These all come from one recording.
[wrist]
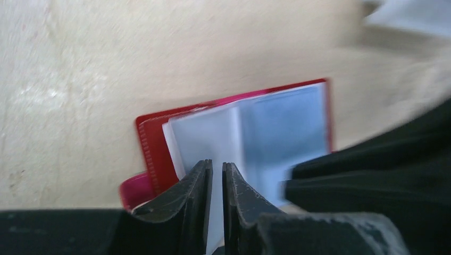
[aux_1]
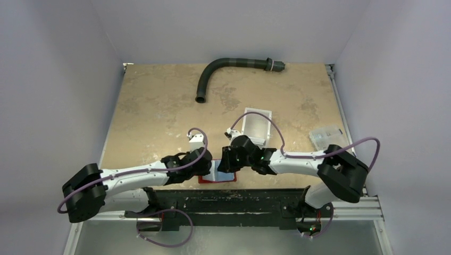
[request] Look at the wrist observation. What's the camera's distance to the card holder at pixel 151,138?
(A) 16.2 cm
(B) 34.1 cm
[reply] (A)
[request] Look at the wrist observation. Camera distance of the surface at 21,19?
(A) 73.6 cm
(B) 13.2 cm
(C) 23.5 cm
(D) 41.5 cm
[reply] (B)
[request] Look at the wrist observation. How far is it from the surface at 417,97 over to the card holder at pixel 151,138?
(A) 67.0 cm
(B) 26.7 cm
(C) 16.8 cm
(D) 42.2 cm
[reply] (B)
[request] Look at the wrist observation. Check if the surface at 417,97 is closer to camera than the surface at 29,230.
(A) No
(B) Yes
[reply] (A)
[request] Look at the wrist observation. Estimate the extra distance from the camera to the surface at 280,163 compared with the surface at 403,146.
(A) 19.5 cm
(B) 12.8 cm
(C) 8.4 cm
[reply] (C)
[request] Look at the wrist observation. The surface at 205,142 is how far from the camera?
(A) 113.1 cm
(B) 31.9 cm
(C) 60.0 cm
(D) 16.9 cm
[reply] (D)
